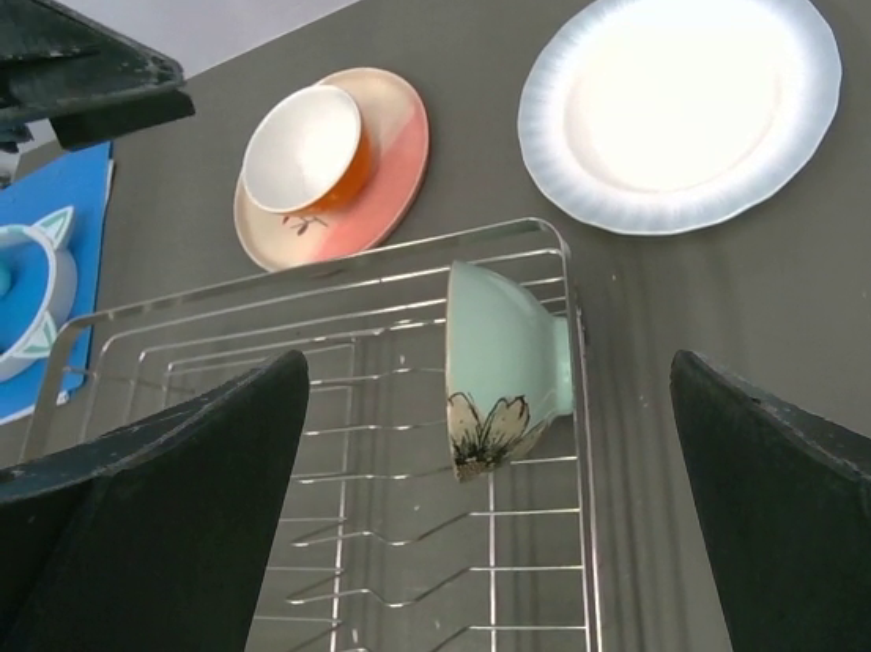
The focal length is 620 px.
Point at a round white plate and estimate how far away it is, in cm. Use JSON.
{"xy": [684, 96], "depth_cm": 42.7}
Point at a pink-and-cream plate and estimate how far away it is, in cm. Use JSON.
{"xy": [277, 243], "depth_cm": 55.0}
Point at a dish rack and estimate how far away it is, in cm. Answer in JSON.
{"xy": [397, 558], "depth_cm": 40.9}
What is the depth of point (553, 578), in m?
0.37
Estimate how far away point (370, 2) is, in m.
0.64
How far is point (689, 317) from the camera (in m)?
0.39
